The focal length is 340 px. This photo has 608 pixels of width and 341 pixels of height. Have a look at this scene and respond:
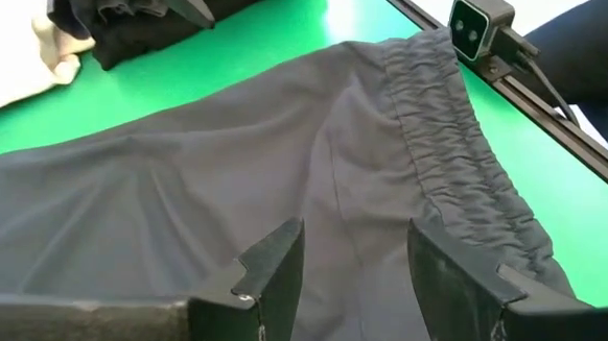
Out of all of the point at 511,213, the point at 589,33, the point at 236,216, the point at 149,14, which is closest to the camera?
the point at 511,213

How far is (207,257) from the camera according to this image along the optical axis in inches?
8.93

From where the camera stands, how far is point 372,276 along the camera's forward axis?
0.18 meters

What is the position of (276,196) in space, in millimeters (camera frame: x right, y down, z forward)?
(-19, 18, 238)

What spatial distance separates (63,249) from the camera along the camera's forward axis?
0.872 ft

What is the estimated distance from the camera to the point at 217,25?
43.7cm

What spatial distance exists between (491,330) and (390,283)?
0.373 feet

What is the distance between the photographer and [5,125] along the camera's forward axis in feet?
1.33

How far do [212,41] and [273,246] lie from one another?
0.39 metres

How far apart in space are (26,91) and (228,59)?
24.7 cm

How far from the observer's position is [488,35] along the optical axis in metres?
0.28

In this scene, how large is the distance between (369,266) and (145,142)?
0.22 metres

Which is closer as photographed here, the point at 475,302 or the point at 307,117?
the point at 475,302

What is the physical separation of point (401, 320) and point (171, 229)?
0.17 meters

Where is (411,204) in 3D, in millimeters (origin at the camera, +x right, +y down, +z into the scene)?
(62, 20, 193)

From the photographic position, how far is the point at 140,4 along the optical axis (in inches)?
15.25

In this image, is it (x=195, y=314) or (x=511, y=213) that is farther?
(x=511, y=213)

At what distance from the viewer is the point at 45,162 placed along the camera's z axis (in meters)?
0.33

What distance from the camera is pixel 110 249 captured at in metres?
0.26

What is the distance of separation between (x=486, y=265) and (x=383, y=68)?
7.51 inches

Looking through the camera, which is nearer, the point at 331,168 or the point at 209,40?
the point at 331,168

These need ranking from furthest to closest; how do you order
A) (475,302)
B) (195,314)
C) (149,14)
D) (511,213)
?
(149,14) → (511,213) → (475,302) → (195,314)

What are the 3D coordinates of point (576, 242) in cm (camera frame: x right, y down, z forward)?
(17.1, 4.5, 20.2)
